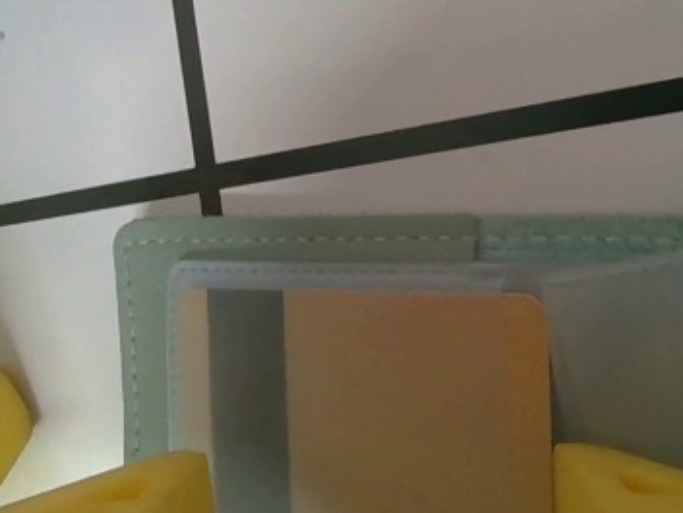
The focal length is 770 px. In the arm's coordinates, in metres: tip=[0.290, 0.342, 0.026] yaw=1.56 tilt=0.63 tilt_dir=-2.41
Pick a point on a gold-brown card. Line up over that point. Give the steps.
Gold-brown card: at (413, 392)
Where the gripper would land: (404, 468)
Gap right in the image: about 0.001 m
Gap up in the image: about 0.010 m
Image right, in the arm's axes = (cos(yaw), sin(yaw)) = (cos(1.56), sin(1.56)) = (0.011, 1.000)
Image up, in the arm's axes = (-sin(yaw), cos(yaw)) = (-1.000, 0.011)
Move = gap right * image right + gap up * image up = 0.001 * (0.011, 1.000) + 0.010 * (-1.000, 0.011) = (-0.010, 0.001) m
Goal = tip + move = (0.290, 0.342) + (-0.010, 0.001) = (0.280, 0.343) m
Length of the move = sqrt((-0.010)^2 + 0.001^2) = 0.010 m
Lined up before moving (within 0.02 m)? 0.010 < 0.02, so yes
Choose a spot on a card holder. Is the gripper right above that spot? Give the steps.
Card holder: at (306, 241)
Where the gripper would land: (404, 468)
Gap right in the image: about -0.017 m
Gap up in the image: about 0.029 m
Image right, in the arm's axes = (cos(yaw), sin(yaw)) = (cos(1.56), sin(1.56)) = (0.011, 1.000)
Image up, in the arm's axes = (-sin(yaw), cos(yaw)) = (-1.000, 0.011)
Move = gap right * image right + gap up * image up = -0.017 * (0.011, 1.000) + 0.029 * (-1.000, 0.011) = (-0.029, -0.017) m
Goal = tip + move = (0.290, 0.342) + (-0.029, -0.017) = (0.261, 0.325) m
Length of the move = sqrt((-0.029)^2 + (-0.017)^2) = 0.034 m
Lined up (within 0.02 m)? 0.034 >= 0.02, so no
